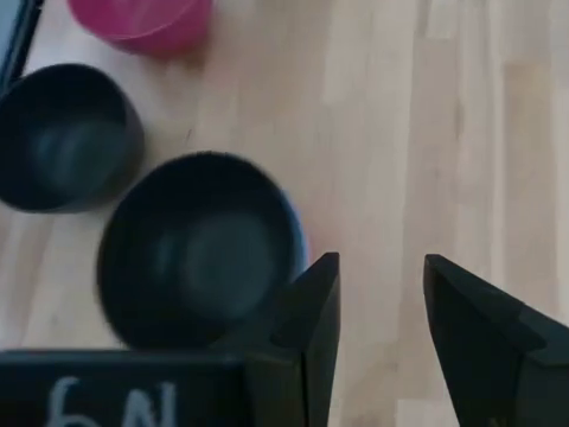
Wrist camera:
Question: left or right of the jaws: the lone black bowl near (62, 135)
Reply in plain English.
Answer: Aligning the TCP with the lone black bowl near (62, 135) requires a shift to the left.

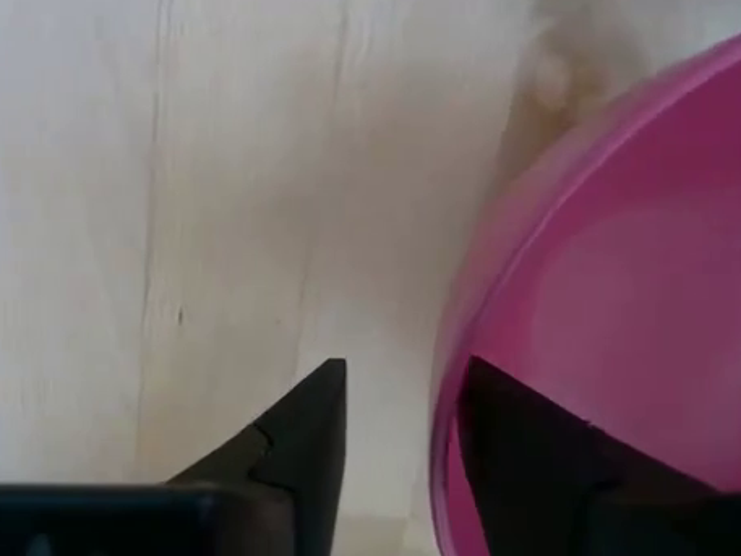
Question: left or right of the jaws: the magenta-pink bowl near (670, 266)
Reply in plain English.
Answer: Aligning the TCP with the magenta-pink bowl near (670, 266) requires a shift to the right.

